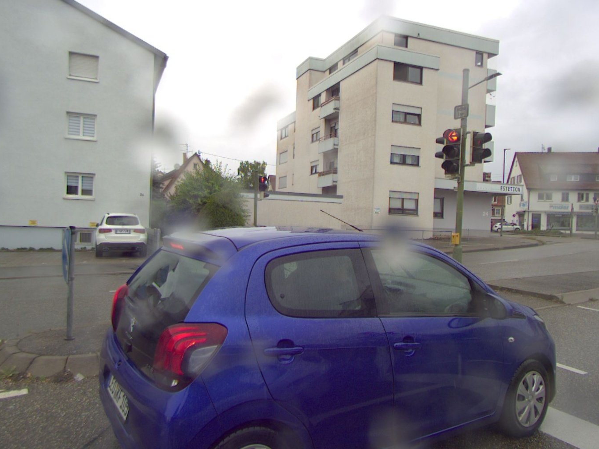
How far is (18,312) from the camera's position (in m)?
18.1

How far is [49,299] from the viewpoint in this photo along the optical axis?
18.5 metres

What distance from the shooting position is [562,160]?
242 ft

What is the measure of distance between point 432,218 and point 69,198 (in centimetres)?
2565

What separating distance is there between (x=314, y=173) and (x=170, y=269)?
116ft

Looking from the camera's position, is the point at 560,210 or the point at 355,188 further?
the point at 560,210

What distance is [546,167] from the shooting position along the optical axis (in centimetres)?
7185

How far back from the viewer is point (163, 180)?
226ft

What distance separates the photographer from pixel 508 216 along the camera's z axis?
78154 millimetres

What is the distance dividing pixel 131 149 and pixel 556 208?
69278 mm

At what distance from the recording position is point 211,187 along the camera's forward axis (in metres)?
17.6

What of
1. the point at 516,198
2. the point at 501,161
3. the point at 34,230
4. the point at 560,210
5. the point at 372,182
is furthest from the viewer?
the point at 560,210

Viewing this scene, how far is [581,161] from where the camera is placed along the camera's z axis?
73.2 m

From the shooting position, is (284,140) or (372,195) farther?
(284,140)

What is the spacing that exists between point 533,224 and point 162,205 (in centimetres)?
5595

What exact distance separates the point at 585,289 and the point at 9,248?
66.5 feet

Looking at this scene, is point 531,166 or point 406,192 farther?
point 531,166

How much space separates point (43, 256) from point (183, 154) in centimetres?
5063

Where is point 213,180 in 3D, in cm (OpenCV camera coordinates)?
(-359, -176, 1790)

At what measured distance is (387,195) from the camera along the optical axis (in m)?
30.5

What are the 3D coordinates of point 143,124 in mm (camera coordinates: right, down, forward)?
(-7434, -4581, 20226)

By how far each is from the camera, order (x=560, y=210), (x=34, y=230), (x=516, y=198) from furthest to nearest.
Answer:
(x=560, y=210), (x=516, y=198), (x=34, y=230)

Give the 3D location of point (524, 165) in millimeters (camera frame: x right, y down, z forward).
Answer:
(36238, -9235, 74034)
